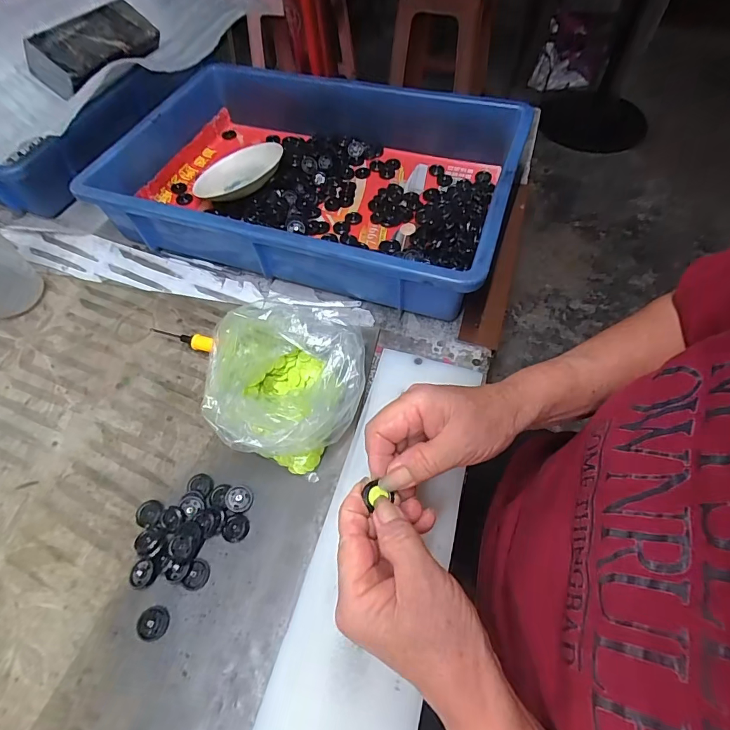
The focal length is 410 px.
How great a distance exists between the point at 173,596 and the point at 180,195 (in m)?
0.442

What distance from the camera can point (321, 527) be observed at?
0.314 meters

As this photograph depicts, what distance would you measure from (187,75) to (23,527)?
530 millimetres

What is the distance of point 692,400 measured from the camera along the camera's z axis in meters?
0.201

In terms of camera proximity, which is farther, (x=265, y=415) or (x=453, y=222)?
(x=453, y=222)

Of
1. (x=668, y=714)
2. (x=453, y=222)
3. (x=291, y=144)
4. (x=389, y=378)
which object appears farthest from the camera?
(x=291, y=144)

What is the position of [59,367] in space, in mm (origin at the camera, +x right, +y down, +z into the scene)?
(-290, 3, 392)

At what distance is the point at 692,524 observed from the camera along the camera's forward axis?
17.6cm

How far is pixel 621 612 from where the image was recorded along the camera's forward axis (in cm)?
18.4

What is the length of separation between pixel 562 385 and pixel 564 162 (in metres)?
1.451

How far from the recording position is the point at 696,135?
4.358 feet

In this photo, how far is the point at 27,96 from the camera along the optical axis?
476 millimetres

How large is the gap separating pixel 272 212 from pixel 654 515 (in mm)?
442

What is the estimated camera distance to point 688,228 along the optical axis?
1.270m

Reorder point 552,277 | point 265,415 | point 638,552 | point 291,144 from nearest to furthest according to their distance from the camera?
point 638,552 → point 265,415 → point 291,144 → point 552,277

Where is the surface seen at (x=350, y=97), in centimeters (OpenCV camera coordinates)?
(-1.8, -32.7, 50.4)

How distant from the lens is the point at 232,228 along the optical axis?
0.378m

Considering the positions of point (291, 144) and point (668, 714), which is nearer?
point (668, 714)

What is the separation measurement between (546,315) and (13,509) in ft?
3.839

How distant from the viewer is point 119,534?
0.316m

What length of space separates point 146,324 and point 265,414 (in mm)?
195

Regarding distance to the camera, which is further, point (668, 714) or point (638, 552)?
point (638, 552)

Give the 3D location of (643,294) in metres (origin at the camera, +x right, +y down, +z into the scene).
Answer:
(0.784, -0.199, 1.162)
